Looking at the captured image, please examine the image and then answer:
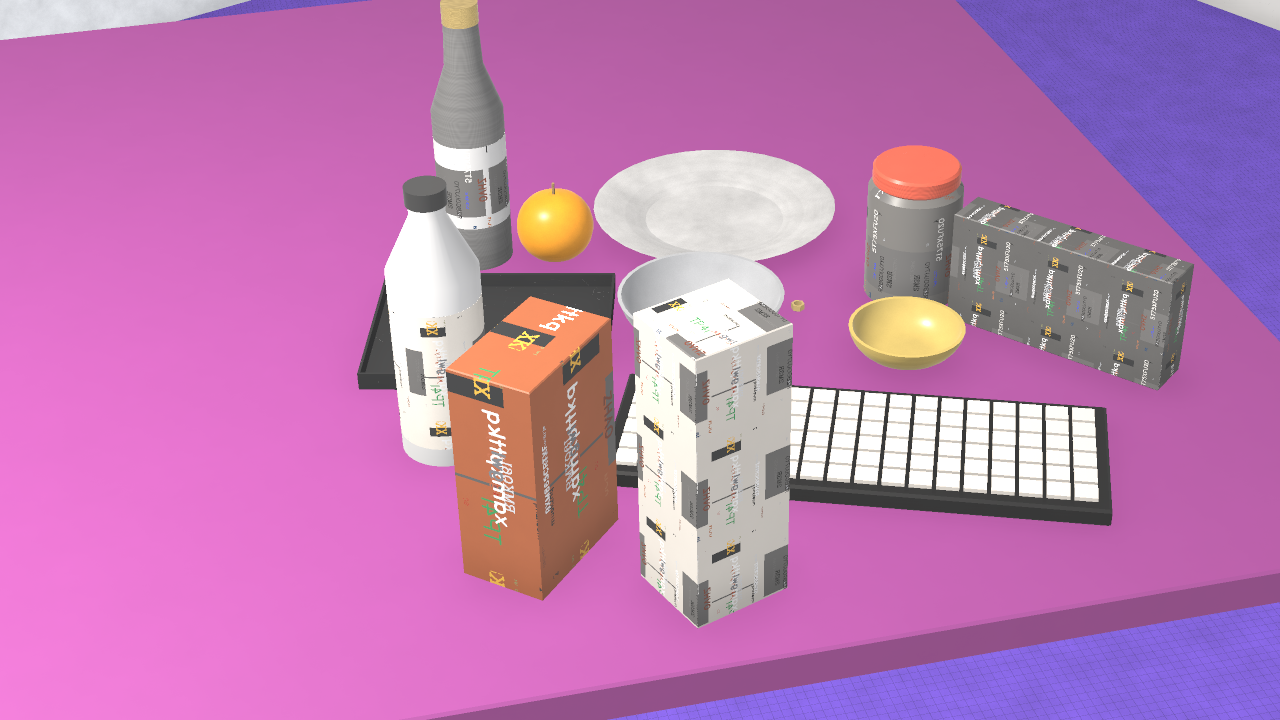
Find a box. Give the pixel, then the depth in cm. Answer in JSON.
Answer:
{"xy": [534, 445], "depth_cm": 123.7}

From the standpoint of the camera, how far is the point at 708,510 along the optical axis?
1230mm

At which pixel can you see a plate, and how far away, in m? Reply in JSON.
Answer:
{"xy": [714, 205], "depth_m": 1.753}

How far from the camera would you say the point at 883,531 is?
4.456 feet

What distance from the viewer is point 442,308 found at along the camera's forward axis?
53.67 inches

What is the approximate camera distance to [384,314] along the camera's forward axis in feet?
5.284

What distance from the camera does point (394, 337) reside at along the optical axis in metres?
1.394

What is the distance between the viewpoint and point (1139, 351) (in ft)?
4.887

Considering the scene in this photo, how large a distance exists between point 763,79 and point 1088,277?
583mm

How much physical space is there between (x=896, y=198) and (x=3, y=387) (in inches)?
28.11

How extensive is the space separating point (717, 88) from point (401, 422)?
2.185 ft

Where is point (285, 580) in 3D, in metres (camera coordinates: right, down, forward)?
(-0.239, 0.149, 1.328)

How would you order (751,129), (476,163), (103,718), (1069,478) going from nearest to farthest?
(103,718), (1069,478), (476,163), (751,129)

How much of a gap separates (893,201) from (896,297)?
0.257ft

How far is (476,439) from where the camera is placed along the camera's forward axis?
1.258 meters

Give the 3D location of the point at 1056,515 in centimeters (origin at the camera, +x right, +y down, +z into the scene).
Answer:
(28.7, 10.7, 135.8)

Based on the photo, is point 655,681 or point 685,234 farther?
point 685,234

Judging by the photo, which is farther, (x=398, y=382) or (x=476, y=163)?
(x=476, y=163)

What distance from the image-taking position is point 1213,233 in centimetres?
352.4
